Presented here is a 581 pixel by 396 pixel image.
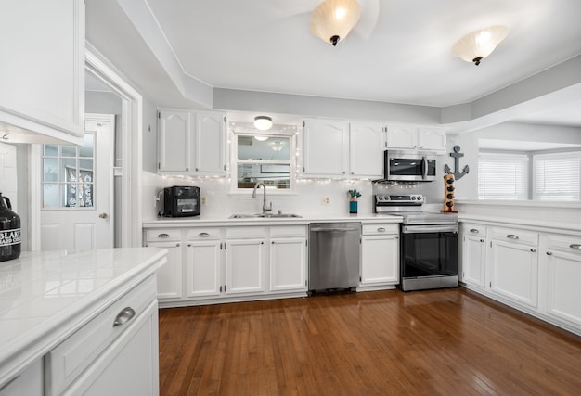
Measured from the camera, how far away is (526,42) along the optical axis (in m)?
2.15

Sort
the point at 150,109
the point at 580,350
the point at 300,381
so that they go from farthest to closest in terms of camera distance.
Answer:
the point at 150,109
the point at 580,350
the point at 300,381

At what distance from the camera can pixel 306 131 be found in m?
3.26

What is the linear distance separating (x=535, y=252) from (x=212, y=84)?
386cm

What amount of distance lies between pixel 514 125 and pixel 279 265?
193 inches

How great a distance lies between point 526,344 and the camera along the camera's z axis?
2004mm

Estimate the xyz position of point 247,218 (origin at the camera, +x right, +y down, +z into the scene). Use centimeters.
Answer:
(-50, 23, 282)

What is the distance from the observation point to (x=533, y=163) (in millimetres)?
5679

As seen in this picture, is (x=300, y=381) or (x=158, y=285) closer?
(x=300, y=381)

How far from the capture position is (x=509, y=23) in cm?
191

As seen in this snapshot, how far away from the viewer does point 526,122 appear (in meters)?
4.45

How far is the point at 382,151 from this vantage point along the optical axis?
349 cm

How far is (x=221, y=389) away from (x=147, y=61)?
244cm

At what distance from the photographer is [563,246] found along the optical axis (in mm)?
2206

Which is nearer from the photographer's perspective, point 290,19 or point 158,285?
point 290,19

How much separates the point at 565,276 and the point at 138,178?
400cm

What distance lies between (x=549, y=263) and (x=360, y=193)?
2.05 metres

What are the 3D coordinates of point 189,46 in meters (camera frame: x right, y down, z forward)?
(-0.91, -1.37, 2.22)

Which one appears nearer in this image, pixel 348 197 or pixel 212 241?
pixel 212 241

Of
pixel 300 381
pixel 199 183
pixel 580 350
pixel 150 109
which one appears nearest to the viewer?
pixel 300 381

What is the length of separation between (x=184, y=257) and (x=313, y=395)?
1.80 meters

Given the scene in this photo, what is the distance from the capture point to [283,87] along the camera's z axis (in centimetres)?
302

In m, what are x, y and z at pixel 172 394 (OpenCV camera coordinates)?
(-0.72, 1.19, 1.49)
